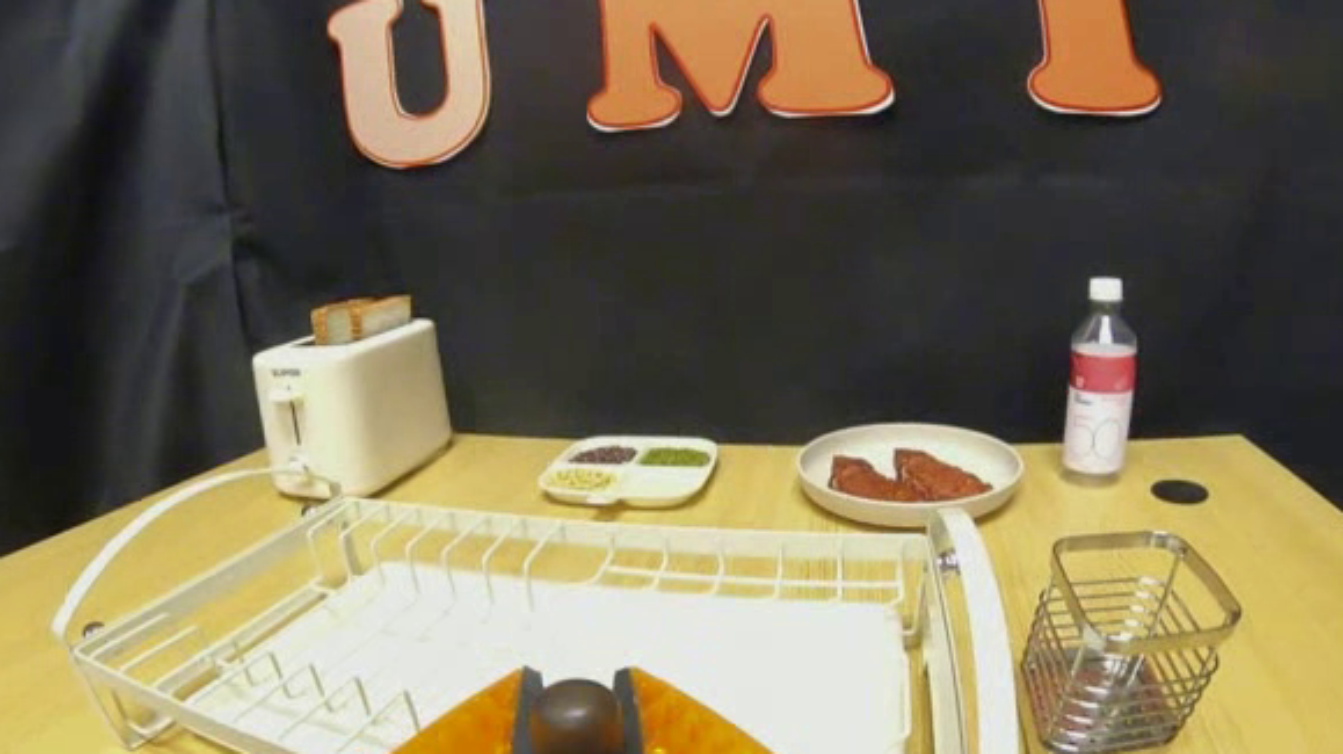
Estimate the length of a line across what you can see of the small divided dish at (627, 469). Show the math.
Real size ≈ 15.3 cm
Edges: (546, 466), (711, 474)
Size in the image = √((711 − 546)² + (474 − 466)²) = 165 px
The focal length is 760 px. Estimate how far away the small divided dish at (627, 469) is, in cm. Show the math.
Depth = focal length × real size / size in the image = 760 × 15.3 / 165 = 70.5 cm
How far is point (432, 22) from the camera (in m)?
0.869
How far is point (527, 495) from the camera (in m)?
0.660
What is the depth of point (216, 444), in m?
1.015
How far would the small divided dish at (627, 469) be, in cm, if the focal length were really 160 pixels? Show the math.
Depth = focal length × real size / size in the image = 160 × 15.3 / 165 = 14.8 cm
